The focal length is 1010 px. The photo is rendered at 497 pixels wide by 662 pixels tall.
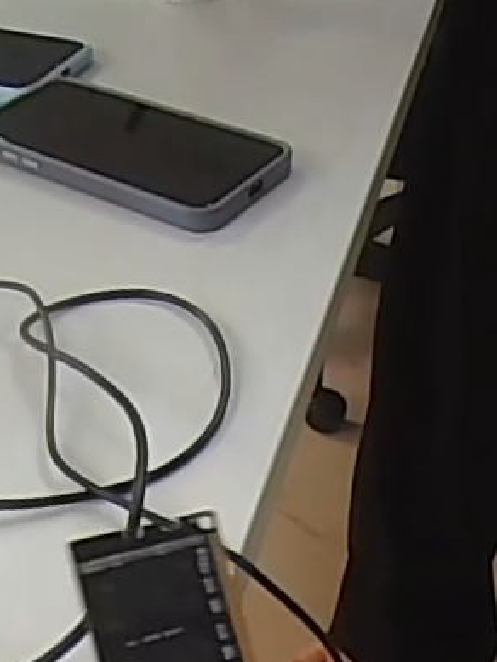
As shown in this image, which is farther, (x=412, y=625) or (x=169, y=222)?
(x=412, y=625)

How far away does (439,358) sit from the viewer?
104.3cm

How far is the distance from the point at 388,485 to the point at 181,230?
2.447ft

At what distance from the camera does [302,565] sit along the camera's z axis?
127.1 centimetres

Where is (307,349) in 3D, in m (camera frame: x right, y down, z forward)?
(0.023, 0.008, 0.400)

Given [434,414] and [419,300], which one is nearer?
[419,300]

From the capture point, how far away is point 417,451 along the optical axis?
3.724 feet

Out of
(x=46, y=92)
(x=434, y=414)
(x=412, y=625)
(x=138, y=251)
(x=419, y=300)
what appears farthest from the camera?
(x=412, y=625)

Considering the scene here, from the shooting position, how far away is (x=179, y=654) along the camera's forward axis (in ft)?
0.607

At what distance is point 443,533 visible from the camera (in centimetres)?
121.7

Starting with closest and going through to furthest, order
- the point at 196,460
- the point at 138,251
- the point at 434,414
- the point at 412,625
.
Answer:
1. the point at 196,460
2. the point at 138,251
3. the point at 434,414
4. the point at 412,625

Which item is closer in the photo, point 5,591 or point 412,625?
point 5,591

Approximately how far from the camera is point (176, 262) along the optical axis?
455mm

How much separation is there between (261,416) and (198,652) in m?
0.188

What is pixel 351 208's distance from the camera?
49.5cm

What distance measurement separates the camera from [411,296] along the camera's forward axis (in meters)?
0.962

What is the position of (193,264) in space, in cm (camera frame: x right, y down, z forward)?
(-2.5, -2.9, 45.4)

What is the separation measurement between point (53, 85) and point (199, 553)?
44.1 cm

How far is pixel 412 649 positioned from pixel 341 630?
0.101 metres

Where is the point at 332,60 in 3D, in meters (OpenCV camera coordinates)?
(0.050, -0.162, 0.634)

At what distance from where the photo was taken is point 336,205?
0.501 meters

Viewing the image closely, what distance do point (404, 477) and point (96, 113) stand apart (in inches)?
28.02
